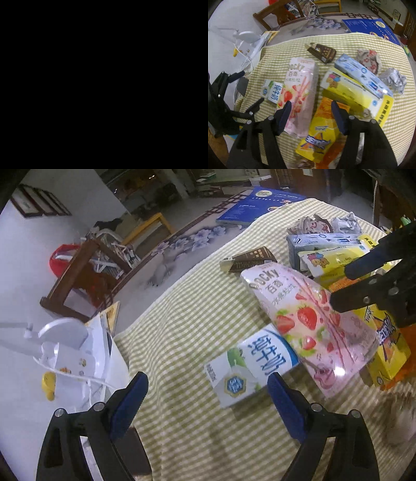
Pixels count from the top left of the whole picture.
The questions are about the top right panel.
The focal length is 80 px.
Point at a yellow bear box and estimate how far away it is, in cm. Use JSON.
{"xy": [348, 88], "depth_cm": 12.5}
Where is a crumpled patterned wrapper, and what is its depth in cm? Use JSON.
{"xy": [369, 58], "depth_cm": 12.4}
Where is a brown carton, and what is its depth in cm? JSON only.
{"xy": [322, 52], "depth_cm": 20.5}
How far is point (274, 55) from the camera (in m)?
0.292
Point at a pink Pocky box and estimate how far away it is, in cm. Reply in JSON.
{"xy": [301, 80], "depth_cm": 14.7}
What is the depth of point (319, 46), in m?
0.218
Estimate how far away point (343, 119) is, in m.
0.072
